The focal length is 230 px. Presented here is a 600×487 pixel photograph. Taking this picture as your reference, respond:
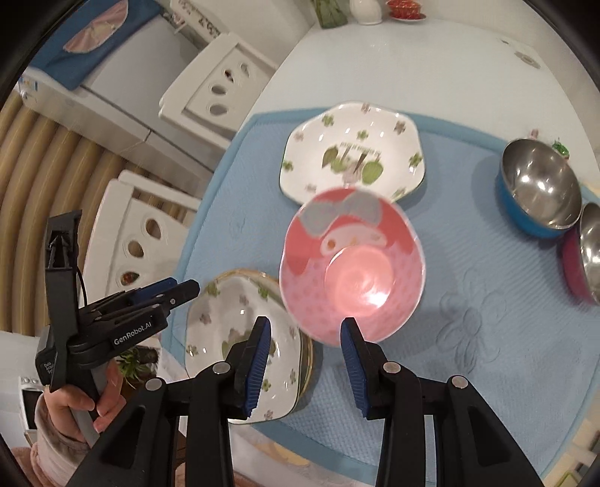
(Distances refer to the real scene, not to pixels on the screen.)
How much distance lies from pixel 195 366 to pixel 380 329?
0.238 meters

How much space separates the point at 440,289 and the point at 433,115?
0.741 feet

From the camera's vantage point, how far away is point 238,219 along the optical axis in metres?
0.302

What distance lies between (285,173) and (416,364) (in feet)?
0.793

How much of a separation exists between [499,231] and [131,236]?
0.540 m

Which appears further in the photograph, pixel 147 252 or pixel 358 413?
pixel 147 252

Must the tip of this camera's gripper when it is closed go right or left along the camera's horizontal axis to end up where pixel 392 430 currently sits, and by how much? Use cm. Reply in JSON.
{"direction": "right", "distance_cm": 2.4}

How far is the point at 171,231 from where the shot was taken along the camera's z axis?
408 mm

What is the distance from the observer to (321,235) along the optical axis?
0.206 m

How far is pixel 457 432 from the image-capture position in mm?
41

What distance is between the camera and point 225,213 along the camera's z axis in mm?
316

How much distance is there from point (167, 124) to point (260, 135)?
59.9 cm

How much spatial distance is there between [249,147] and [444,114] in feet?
0.969

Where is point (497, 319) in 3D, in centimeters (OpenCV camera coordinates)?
(18.4, 5.3, 15.5)

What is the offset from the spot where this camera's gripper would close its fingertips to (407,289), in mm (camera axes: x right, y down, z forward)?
(83, -15, 40)

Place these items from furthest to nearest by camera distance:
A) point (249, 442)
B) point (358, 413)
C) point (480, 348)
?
point (249, 442), point (358, 413), point (480, 348)

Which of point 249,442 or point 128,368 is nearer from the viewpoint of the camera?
point 249,442

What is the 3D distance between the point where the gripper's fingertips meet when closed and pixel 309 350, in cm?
9.5

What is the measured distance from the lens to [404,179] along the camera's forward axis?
8.00 inches

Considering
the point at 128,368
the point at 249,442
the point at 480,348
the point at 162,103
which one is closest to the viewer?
the point at 480,348

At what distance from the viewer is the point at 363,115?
0.235 meters

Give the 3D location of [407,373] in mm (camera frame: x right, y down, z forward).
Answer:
(38, 40, 70)

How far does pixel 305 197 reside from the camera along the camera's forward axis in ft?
0.783

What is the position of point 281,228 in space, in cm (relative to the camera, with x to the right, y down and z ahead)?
(-2.3, -4.0, 26.9)

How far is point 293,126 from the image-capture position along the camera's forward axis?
301 mm

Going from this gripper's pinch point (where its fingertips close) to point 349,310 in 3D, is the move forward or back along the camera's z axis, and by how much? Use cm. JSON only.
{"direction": "forward", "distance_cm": 8.1}

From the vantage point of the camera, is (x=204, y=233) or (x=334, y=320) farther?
(x=204, y=233)
